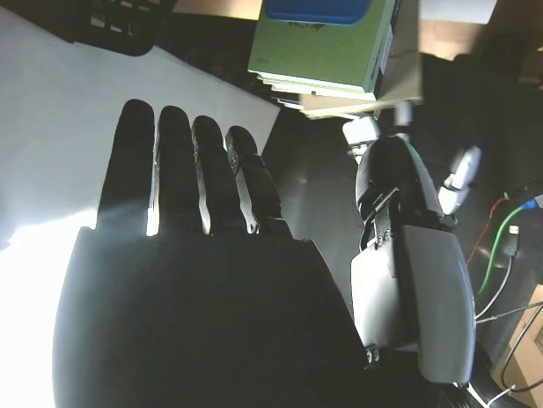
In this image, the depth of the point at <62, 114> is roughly 39.7 cm.
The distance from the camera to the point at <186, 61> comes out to 55.8 cm.
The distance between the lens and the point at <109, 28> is 38.4 cm.
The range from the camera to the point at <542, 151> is 86.1 cm.
